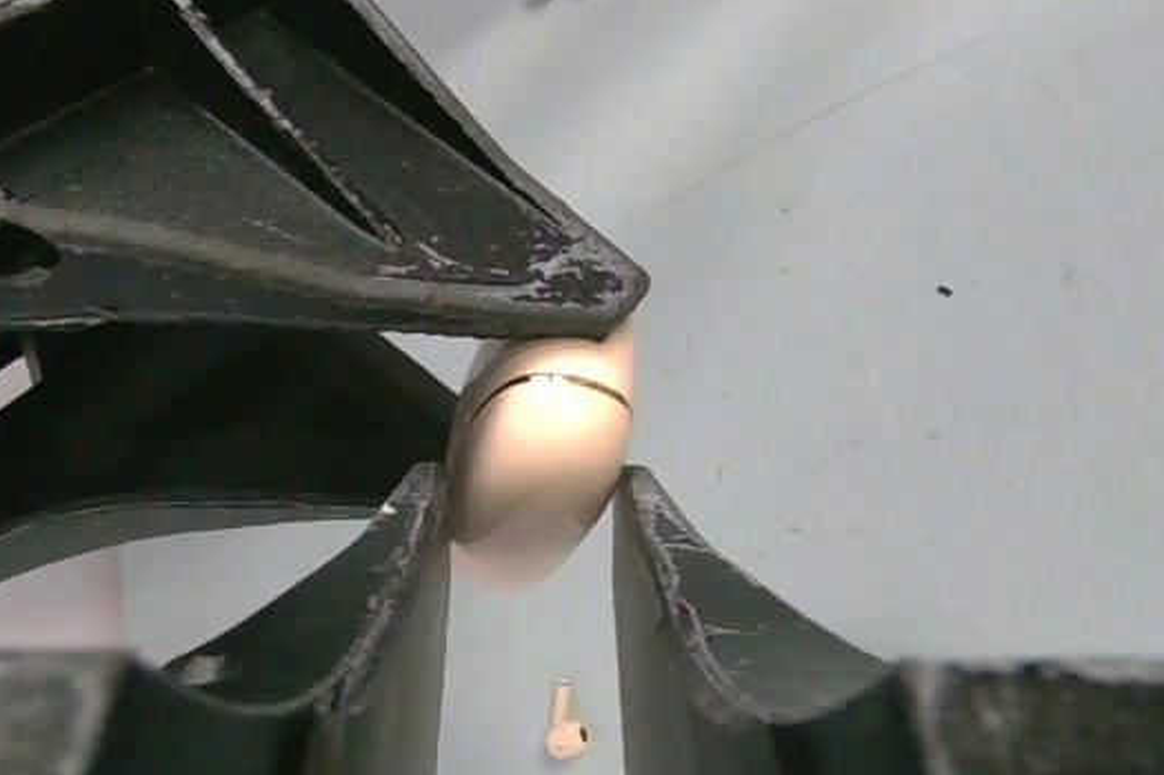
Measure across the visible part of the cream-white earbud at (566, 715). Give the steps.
True size ≈ 3.2 cm
Endpoints: (566, 680), (566, 760)
Size in pixels = 760 − 680 = 80 px
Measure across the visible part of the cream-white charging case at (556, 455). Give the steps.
True size ≈ 2.5 cm
Endpoints: (449, 449), (625, 460)
Size in pixels = √((625 − 449)² + (460 − 449)²) = 176 px
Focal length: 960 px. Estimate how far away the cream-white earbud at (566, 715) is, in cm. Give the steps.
Depth = focal length × true size / size in pixels = 960 × 3.2 / 80 = 38.4 cm
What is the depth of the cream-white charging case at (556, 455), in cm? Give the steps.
Depth = focal length × true size / size in pixels = 960 × 2.5 / 176 = 13.6 cm
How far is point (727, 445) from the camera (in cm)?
38.7
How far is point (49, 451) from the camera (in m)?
0.162
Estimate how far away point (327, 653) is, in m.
0.078
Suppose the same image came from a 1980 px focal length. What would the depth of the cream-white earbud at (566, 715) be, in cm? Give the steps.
Depth = focal length × true size / size in pixels = 1980 × 3.2 / 80 = 79.2 cm
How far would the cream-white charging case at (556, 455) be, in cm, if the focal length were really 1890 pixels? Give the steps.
Depth = focal length × true size / size in pixels = 1890 × 2.5 / 176 = 26.8 cm
